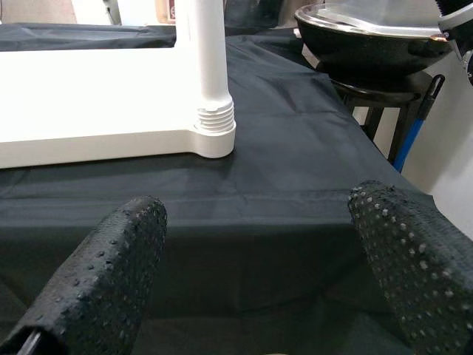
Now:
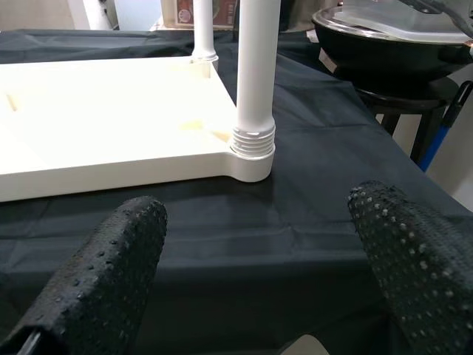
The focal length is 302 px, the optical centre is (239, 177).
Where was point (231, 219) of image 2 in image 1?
[190, 188]
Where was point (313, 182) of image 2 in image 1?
[272, 159]
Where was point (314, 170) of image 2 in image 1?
[274, 149]
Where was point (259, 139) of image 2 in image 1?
[217, 115]
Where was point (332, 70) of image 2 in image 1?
[314, 65]
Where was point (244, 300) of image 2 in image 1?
[195, 259]
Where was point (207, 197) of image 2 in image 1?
[171, 169]
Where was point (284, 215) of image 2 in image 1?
[239, 186]
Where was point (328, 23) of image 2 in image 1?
[309, 18]
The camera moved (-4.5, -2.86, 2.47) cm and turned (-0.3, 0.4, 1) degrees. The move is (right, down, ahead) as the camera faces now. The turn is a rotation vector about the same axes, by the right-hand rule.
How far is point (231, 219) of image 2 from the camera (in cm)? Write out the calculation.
Same point in image 1: (190, 188)
Lens distortion: small
With the camera's turn undone = (190, 188) rotated by (0.3, -0.4, -1) degrees = (188, 187)
Parallax in x = 188 − 231 = -43 px
Pixels from centre = 188 − 239 = -51 px
Depth = (focal length × move right − pixels from centre × move ahead) / parallax = (302 × (-4.5) − (-51) × 2.47) / (-43) = (-1359 − (-125.97)) / (-43) = -1233.03 / (-43) = 28.7 cm
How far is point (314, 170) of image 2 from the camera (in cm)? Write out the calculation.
Same point in image 1: (274, 149)
Lens distortion: small
With the camera's turn undone = (274, 149) rotated by (0.3, -0.4, -1) degrees = (271, 147)
Parallax in x = 271 − 314 = -43 px
Pixels from centre = 271 − 239 = 32 px
Depth = (focal length × move right − pixels from centre × move ahead) / parallax = (302 × (-4.5) − 32 × 2.47) / (-43) = (-1359 − 79.04) / (-43) = -1438.04 / (-43) = 33.4 cm
